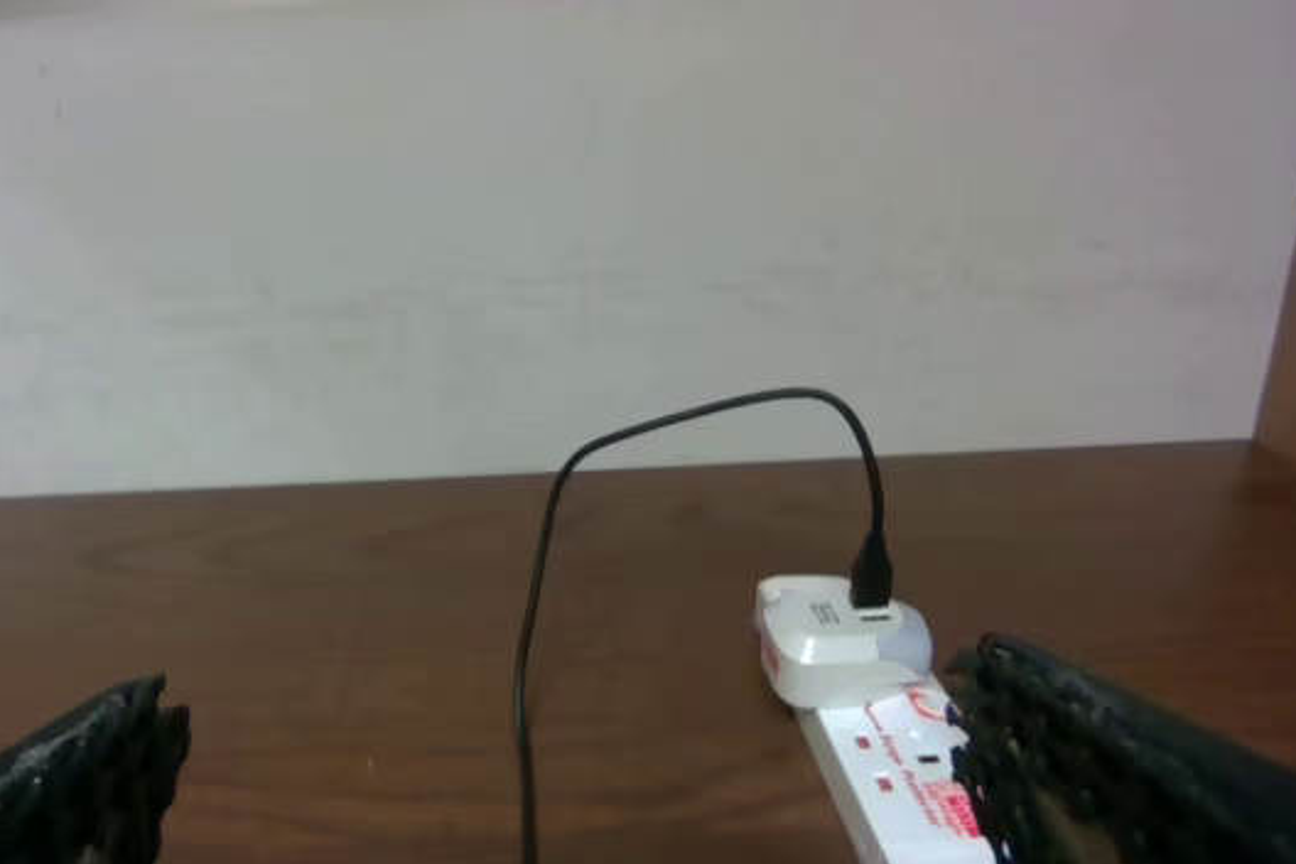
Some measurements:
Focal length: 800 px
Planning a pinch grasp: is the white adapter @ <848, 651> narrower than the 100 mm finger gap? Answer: yep
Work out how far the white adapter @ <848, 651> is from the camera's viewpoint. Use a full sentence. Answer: Relative to the camera, the white adapter @ <848, 651> sits at a depth of 335 mm.
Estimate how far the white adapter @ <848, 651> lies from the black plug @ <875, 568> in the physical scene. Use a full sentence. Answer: Between the black plug @ <875, 568> and the white adapter @ <848, 651>, the distance is 43 mm.
